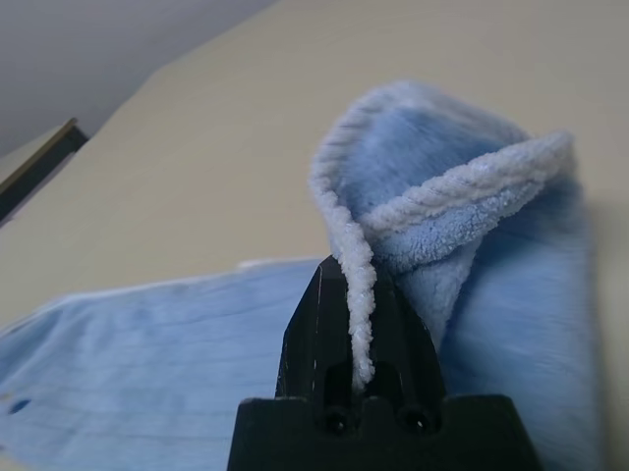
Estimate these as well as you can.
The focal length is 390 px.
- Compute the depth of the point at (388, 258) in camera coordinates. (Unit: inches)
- 4.9 inches
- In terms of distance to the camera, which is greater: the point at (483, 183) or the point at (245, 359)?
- the point at (245, 359)
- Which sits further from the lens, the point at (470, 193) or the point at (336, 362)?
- the point at (470, 193)
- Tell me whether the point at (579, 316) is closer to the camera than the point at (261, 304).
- yes
